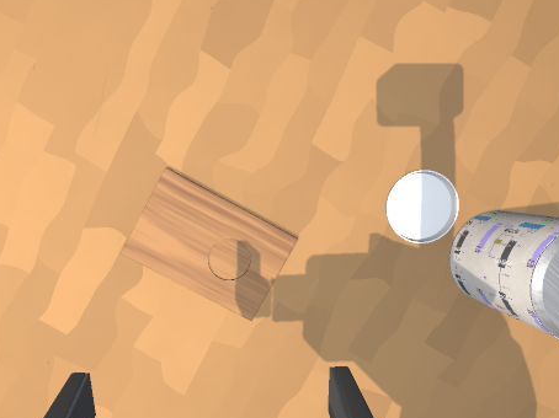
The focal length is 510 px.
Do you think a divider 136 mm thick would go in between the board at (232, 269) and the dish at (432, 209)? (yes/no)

No

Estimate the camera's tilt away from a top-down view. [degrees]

9

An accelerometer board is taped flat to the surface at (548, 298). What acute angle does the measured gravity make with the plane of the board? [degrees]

88

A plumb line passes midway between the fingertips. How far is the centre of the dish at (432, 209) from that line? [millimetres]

169

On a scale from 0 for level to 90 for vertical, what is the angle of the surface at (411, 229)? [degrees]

0

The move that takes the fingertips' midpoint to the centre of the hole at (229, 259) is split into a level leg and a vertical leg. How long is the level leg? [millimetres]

17

